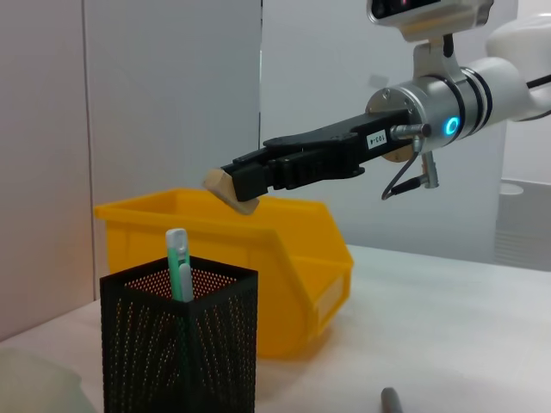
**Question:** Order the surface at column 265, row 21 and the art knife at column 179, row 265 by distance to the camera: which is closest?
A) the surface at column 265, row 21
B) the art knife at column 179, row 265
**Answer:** B

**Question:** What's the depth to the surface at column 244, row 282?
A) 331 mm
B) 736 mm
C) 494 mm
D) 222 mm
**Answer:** A

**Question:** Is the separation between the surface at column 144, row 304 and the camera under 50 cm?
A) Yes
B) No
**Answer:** A

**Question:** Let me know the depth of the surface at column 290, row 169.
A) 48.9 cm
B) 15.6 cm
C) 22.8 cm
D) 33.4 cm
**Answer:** D

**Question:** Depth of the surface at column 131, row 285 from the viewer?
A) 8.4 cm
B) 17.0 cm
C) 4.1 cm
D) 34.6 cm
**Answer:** D

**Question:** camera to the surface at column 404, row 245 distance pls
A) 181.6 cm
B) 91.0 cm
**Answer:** B

